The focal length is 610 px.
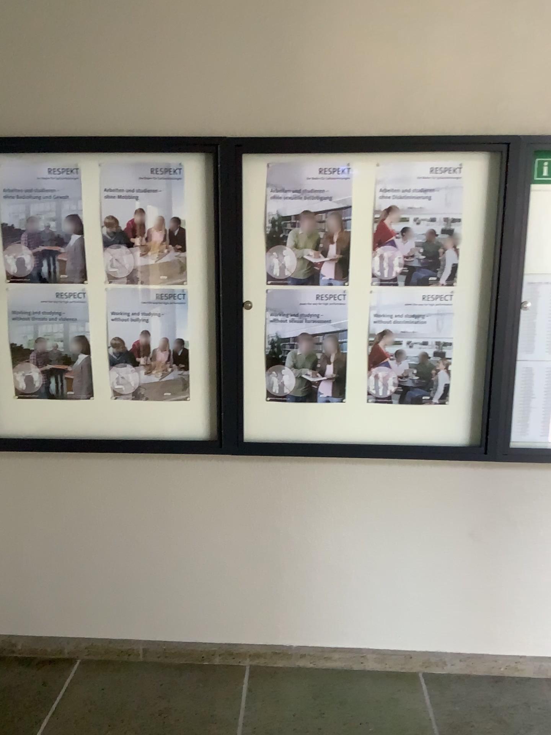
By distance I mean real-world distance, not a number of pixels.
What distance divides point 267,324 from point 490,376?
0.82 m

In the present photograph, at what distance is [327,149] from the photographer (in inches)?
81.2

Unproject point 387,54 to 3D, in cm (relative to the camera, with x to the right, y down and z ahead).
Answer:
(38, -102, 203)

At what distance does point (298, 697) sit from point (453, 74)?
226cm

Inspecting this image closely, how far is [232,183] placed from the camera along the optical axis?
2109 mm

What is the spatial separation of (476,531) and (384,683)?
2.20 ft

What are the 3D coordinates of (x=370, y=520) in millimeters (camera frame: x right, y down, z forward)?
(367, 614, 2336)

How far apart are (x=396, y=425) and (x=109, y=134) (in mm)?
1459

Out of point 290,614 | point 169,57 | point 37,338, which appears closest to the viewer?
point 169,57

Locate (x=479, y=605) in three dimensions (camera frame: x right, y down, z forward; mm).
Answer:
(799, 960, 2377)

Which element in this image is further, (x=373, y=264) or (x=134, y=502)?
(x=134, y=502)

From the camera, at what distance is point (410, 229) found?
214cm

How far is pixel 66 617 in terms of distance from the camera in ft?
8.10

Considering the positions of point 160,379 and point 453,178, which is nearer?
point 453,178

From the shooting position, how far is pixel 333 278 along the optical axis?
2.18m

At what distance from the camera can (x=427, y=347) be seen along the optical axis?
221 cm

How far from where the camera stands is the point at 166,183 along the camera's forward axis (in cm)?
215

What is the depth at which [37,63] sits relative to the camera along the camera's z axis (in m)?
2.10

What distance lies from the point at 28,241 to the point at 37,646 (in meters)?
1.61

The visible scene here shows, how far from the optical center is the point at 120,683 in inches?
90.4

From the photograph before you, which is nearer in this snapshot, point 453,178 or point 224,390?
point 453,178

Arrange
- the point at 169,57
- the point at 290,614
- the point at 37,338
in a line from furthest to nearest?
the point at 290,614
the point at 37,338
the point at 169,57

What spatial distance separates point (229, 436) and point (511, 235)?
4.00 feet
